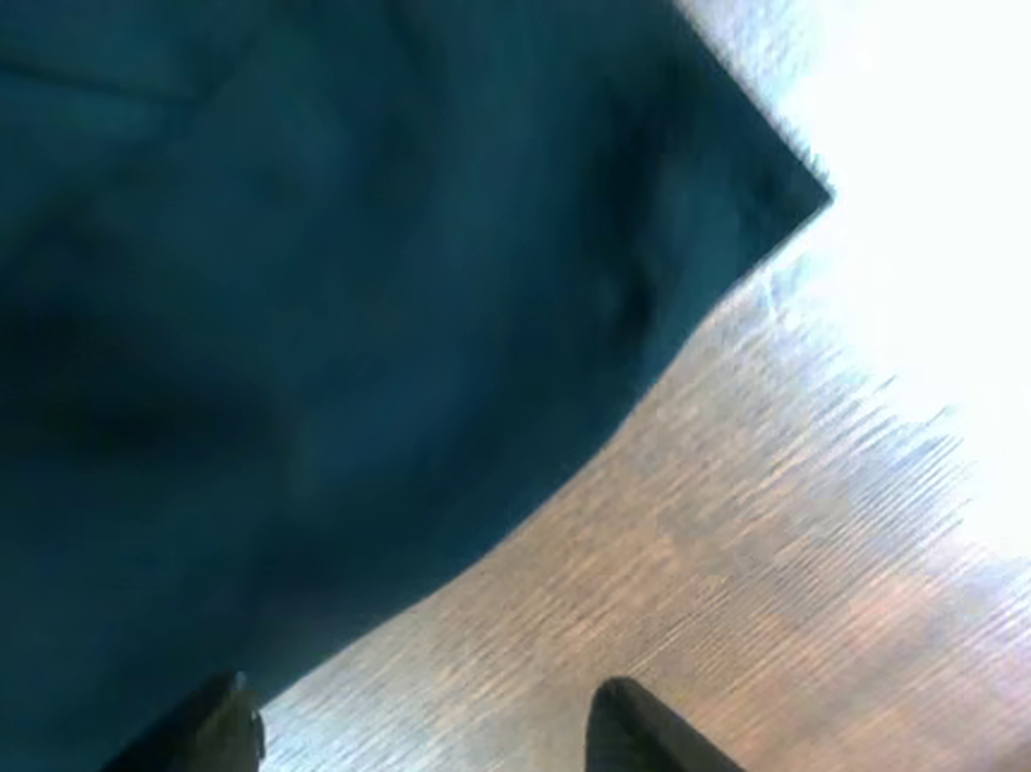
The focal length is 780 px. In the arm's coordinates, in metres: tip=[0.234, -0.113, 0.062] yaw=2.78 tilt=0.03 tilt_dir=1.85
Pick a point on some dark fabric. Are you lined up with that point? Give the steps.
Dark fabric: pixel (178, 296)
Going straight down, the gripper lands at: (414, 447)
Offset right in the image ≈ -0.043 m
Offset up in the image ≈ 0.032 m
Image right, in the arm's axes = (cos(yaw), sin(yaw)) = (cos(2.78), sin(2.78)) = (-0.935, 0.354)
Image up, in the arm's axes = (-sin(yaw), cos(yaw)) = (-0.354, -0.935)
Move = offset right · image right + offset up · image up = -0.043 · (-0.935, 0.354) + 0.032 · (-0.354, -0.935) = (0.029, -0.045) m
Goal = tip + move = (0.234, -0.113) + (0.029, -0.045) = (0.263, -0.158) m
Distance to move = √(0.029² + (-0.045)²) = 0.054 m
Lined up (within 0.02 m)? 0.054 ≥ 0.02, so no
